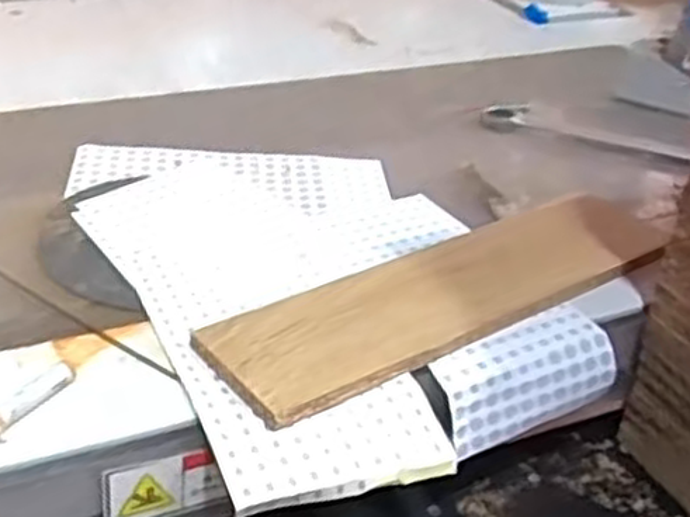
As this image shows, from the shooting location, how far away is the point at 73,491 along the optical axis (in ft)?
1.695

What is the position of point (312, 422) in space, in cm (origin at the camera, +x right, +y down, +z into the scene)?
(-1.8, 9.3, 54.4)

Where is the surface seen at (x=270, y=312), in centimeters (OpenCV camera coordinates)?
(-4.8, 3.5, 61.2)

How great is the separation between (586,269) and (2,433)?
41.0cm

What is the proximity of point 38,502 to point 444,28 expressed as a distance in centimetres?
77.1

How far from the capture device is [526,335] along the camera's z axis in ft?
2.080

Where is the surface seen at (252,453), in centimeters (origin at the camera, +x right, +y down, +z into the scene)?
(-5.0, 10.6, 51.9)

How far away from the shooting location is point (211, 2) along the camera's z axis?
107.8 centimetres

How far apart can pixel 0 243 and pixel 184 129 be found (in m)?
0.246

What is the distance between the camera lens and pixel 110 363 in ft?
1.858

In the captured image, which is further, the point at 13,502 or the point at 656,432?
the point at 656,432

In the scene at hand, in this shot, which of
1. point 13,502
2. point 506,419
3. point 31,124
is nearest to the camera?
point 13,502

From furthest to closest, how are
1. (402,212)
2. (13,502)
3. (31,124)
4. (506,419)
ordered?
(31,124) → (402,212) → (506,419) → (13,502)

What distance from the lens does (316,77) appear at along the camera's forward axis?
956mm

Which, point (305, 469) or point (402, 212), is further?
point (402, 212)

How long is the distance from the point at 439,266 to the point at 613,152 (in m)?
0.280

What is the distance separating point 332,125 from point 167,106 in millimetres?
155

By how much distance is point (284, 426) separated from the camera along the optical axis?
1.763 ft

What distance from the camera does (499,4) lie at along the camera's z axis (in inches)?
45.82

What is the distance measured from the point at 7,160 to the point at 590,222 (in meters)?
0.467

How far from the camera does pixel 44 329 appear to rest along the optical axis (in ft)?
1.923

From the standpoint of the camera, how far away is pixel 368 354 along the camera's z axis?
0.582 meters
